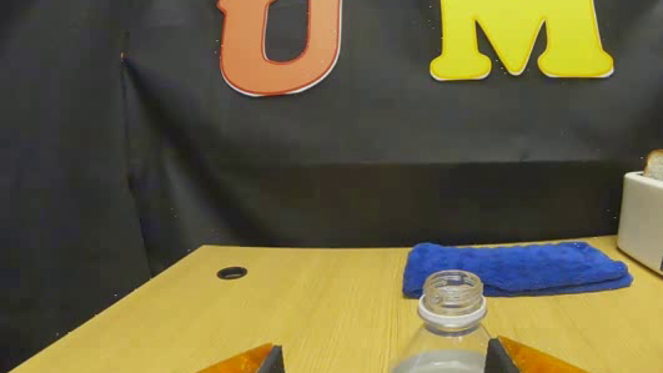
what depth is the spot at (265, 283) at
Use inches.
24.2 inches.

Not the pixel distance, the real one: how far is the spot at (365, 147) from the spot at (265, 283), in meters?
0.321 meters.

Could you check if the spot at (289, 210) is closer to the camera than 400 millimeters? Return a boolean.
False

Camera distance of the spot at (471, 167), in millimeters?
656 millimeters.

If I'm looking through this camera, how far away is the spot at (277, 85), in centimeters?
75.8 centimeters.

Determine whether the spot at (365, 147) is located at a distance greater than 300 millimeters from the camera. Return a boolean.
True

